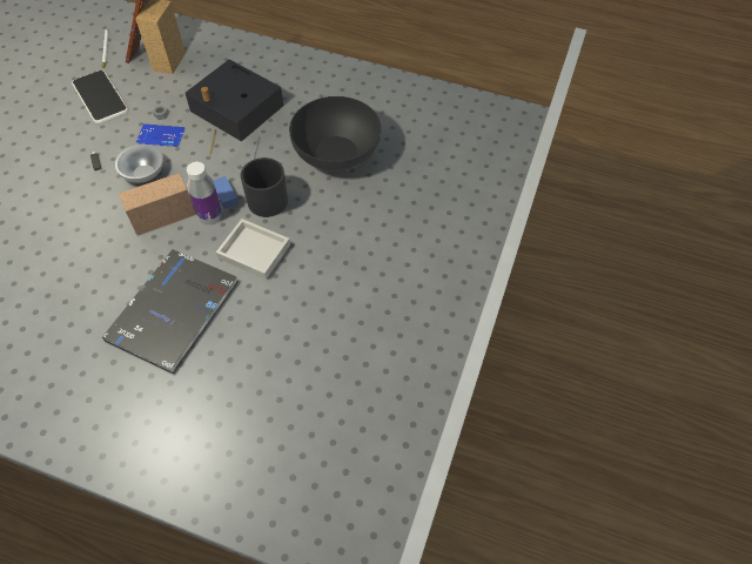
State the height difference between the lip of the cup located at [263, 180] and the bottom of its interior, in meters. 0.07 m
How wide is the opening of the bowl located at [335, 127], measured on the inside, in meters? 0.17 m
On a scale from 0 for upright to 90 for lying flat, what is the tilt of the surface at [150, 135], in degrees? 90°
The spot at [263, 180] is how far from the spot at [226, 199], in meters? 0.08 m
